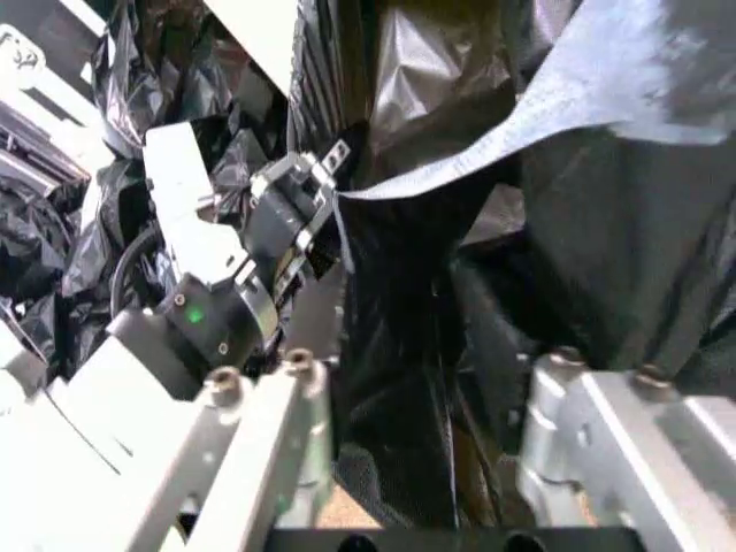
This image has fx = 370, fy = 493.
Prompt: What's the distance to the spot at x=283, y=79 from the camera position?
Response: About 684 millimetres

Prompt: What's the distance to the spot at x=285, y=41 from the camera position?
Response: About 613 millimetres

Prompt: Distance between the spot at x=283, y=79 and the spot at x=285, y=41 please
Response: About 76 millimetres

